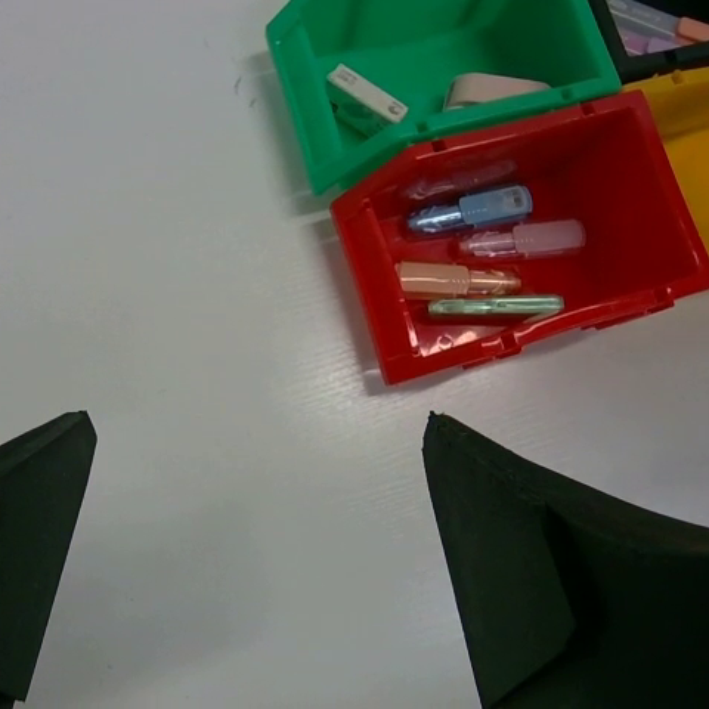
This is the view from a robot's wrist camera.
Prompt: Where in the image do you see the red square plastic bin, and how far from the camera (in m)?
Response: [627, 185], 0.34 m

